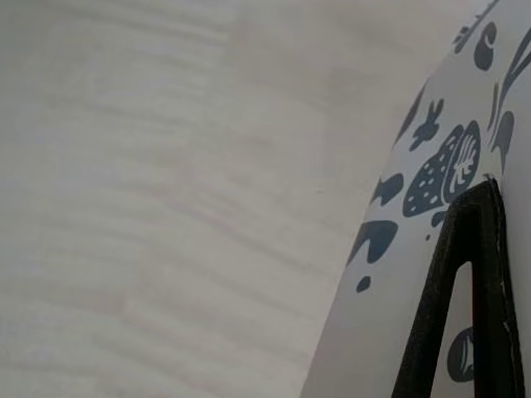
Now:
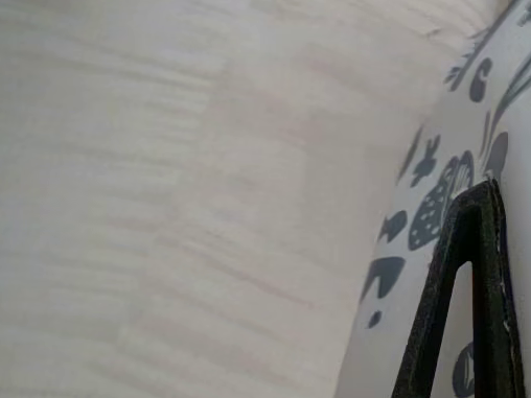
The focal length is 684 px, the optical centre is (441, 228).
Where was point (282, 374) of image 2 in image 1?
[300, 352]
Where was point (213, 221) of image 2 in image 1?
[227, 186]
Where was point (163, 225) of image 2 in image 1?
[173, 188]
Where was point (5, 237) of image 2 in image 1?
[4, 198]
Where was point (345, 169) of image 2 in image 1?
[368, 133]
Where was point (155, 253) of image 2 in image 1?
[164, 219]
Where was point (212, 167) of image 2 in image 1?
[226, 128]
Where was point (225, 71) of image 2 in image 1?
[240, 24]
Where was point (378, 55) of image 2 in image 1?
[404, 11]
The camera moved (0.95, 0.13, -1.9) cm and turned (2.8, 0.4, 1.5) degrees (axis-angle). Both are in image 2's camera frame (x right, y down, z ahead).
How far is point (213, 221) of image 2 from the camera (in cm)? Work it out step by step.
Match in image 1: (227, 186)
Lens distortion: small
Without the rotation = (227, 186) rotated by (-2.8, -0.4, -1.5) degrees = (222, 225)
Shift in x = 222 − 213 = 9 px, too small to triangulate
Depth ≈ 27.0 cm
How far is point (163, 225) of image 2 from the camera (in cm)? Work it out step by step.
Match in image 1: (173, 188)
Lens distortion: small
Without the rotation = (173, 188) rotated by (-2.8, -0.4, -1.5) degrees = (167, 229)
Shift in x = 167 − 163 = 4 px, too small to triangulate
Depth ≈ 26.3 cm
